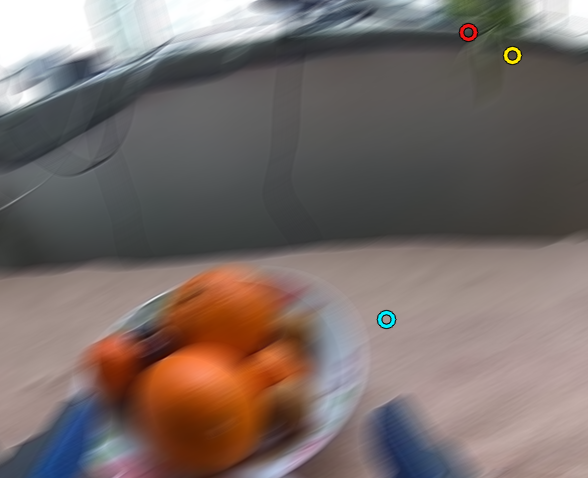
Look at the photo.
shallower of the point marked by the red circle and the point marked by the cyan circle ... point marked by the cyan circle
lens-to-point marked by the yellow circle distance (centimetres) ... 38.2
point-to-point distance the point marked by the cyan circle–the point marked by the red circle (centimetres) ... 33.9
